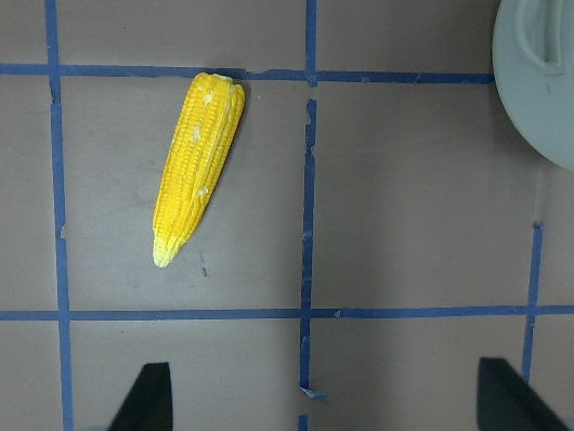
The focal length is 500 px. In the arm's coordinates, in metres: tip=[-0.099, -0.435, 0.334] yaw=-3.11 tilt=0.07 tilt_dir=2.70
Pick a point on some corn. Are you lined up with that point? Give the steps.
Corn: at (214, 101)
Spot straight below the gripper: (271, 203)
Offset right in the picture ≈ -0.050 m
Offset up in the picture ≈ 0.098 m
Picture right, in the arm's axes = (cos(yaw), sin(yaw)) = (cos(-3.11), sin(-3.11)) = (-1.000, -0.032)
Picture up, in the arm's axes = (-sin(yaw), cos(yaw)) = (0.032, -1.000)
Move = offset right × picture right + offset up × picture up = -0.050 × (-1.000, -0.032) + 0.098 × (0.032, -1.000) = (0.053, -0.096) m
New position = tip + move = (-0.099, -0.435) + (0.053, -0.096) = (-0.046, -0.531) m
Length of the move = √(0.053² + (-0.096)²) = 0.110 m
Lined up (within 0.02 m)? 0.110 ≥ 0.02, so no
